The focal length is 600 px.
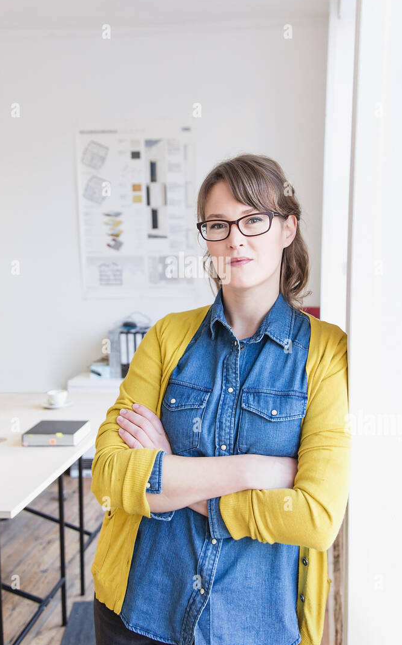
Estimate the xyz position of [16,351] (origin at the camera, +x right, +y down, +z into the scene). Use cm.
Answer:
(-144, 23, 465)

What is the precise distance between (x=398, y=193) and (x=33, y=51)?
12.8ft

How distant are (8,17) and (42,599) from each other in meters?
3.62

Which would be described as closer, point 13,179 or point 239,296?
point 239,296

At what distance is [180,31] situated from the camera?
13.6 ft

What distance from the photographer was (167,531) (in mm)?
1286

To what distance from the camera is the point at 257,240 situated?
4.15 feet

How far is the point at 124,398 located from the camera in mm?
1394

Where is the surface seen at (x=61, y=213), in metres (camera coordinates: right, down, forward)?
(-1.05, -0.82, 4.44)

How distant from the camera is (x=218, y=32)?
4.13 m

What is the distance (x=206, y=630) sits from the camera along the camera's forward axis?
1.21 metres

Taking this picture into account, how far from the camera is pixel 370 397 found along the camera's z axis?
123 centimetres

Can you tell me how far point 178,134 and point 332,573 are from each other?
9.87 feet

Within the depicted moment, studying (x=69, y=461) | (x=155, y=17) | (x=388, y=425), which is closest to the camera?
(x=388, y=425)

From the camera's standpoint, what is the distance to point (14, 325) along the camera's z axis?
462cm

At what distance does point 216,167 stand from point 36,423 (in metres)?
1.73

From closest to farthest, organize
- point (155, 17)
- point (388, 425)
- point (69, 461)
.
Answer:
1. point (388, 425)
2. point (69, 461)
3. point (155, 17)

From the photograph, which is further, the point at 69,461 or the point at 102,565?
the point at 69,461

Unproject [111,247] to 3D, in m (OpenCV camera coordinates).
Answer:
(-0.67, -0.56, 4.43)

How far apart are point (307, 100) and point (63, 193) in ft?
6.21

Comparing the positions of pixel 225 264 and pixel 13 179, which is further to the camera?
pixel 13 179

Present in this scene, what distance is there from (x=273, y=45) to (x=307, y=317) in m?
3.35

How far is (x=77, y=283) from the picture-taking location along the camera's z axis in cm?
451
